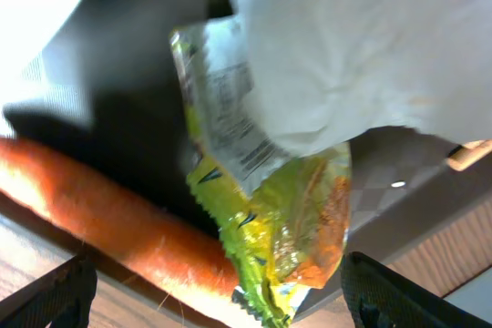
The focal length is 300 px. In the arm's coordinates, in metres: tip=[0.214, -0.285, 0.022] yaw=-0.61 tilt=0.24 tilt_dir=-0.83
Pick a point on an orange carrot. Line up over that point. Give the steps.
Orange carrot: at (94, 209)
Where the gripper would land: (208, 241)
Gap right in the image ~ -0.035 m
Gap up in the image ~ 0.021 m
Image right, in the arm's axes = (cos(yaw), sin(yaw)) = (cos(-0.61), sin(-0.61)) = (0.820, -0.573)
Image up, in the arm's axes = (-sin(yaw), cos(yaw)) = (0.573, 0.820)
Move = gap right * image right + gap up * image up = -0.035 * (0.820, -0.573) + 0.021 * (0.573, 0.820) = (-0.017, 0.037) m
Target = tip + move = (0.214, -0.285) + (-0.017, 0.037) = (0.197, -0.248) m
Length of the move = sqrt((-0.017)**2 + 0.037**2) = 0.041 m
Lined up before the move (within 0.02 m)? 0.041 >= 0.02, so no
